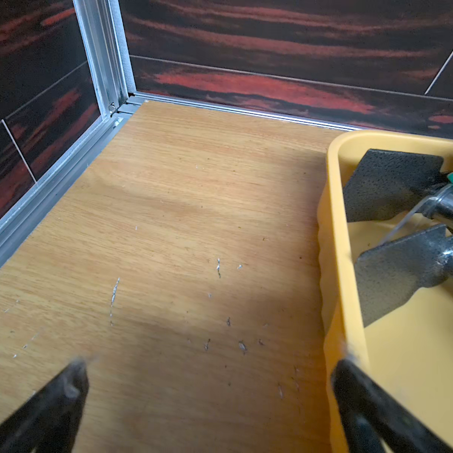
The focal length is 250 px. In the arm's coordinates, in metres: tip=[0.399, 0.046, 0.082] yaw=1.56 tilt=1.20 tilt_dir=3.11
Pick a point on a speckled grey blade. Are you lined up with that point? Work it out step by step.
Speckled grey blade: pixel (393, 178)
Going straight down, the gripper lands at: (198, 409)
Error right in the image ~ 0.155 m
Error up in the image ~ 0.142 m
Image right, in the arm's axes = (cos(yaw), sin(yaw)) = (cos(1.56), sin(1.56)) = (0.011, 1.000)
Image up, in the arm's axes = (-sin(yaw), cos(yaw)) = (-1.000, 0.011)
Move = error right * image right + error up * image up = 0.155 * (0.011, 1.000) + 0.142 * (-1.000, 0.011) = (-0.140, 0.157) m
Goal = tip + move = (0.399, 0.046) + (-0.140, 0.157) = (0.259, 0.203) m
Length of the move = sqrt((-0.140)**2 + 0.157**2) = 0.210 m
Lined up (within 0.02 m)? 0.210 >= 0.02, so no
